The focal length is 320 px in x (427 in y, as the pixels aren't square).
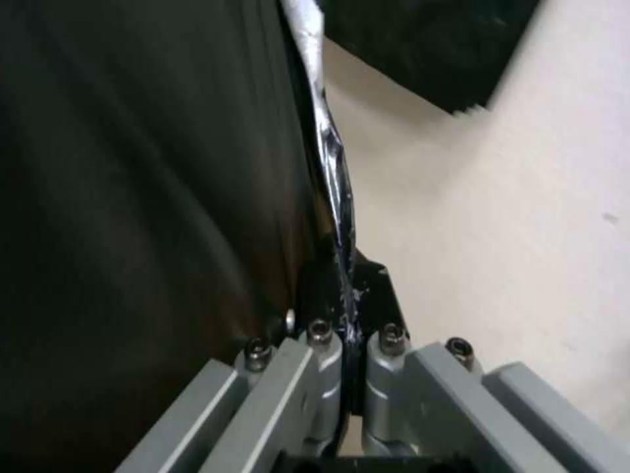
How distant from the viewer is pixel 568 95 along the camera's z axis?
0.298 metres

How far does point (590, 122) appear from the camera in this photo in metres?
0.298

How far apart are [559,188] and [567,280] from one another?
0.095m

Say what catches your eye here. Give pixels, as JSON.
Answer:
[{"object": "trash bag", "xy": [335, 198]}]

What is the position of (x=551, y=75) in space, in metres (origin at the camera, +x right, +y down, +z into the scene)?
(0.224, -0.115, 0.299)

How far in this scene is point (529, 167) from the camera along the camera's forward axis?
34.5 cm

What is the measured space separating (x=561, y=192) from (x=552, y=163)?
1.11 inches

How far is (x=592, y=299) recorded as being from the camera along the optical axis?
1.214 feet

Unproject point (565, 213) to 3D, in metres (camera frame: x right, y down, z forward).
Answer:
(0.275, -0.020, 0.346)

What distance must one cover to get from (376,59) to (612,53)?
201 mm

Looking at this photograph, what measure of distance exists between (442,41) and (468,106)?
70mm

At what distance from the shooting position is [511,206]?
376 mm

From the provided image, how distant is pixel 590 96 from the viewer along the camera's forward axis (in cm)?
29.0

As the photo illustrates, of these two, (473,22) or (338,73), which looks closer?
(473,22)

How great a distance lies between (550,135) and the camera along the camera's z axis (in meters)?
0.321

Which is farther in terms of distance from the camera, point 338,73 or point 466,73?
point 338,73

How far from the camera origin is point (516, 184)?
0.363 m
